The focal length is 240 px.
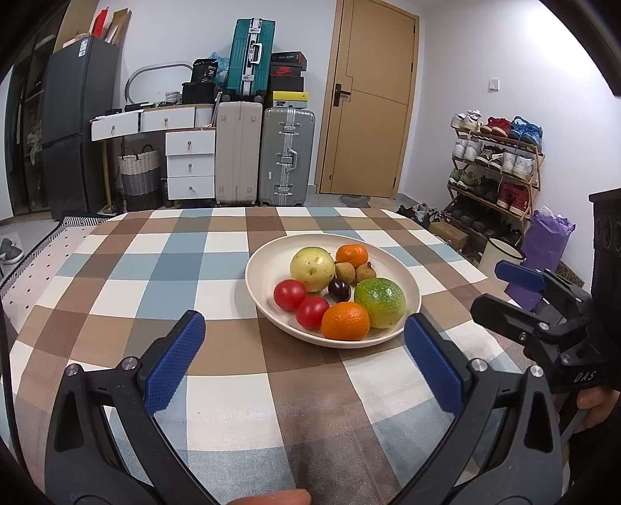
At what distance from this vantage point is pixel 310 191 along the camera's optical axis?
220.6 centimetres

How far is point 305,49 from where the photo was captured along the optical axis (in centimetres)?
154.2

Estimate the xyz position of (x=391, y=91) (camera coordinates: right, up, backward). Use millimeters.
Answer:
(863, 1486, -1881)

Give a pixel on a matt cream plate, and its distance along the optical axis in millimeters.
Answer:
(404, 274), 283 millimeters

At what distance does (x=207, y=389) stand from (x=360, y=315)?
0.443 ft

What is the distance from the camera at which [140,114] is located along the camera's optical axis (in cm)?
110.6

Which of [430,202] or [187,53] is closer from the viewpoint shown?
[187,53]

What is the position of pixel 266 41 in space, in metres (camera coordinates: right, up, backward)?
(-0.249, 1.332, -1.145)

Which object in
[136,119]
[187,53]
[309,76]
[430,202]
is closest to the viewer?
[136,119]

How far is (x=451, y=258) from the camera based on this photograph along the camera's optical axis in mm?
383

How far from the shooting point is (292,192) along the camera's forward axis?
1641 mm

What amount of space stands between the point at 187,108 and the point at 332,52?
4.396 feet

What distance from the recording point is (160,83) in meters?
1.348

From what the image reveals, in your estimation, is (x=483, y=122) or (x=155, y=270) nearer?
(x=155, y=270)

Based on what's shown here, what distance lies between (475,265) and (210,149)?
185.9 centimetres

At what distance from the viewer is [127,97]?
51.09 inches

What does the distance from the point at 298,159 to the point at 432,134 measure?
1395 mm

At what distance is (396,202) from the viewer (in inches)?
93.49
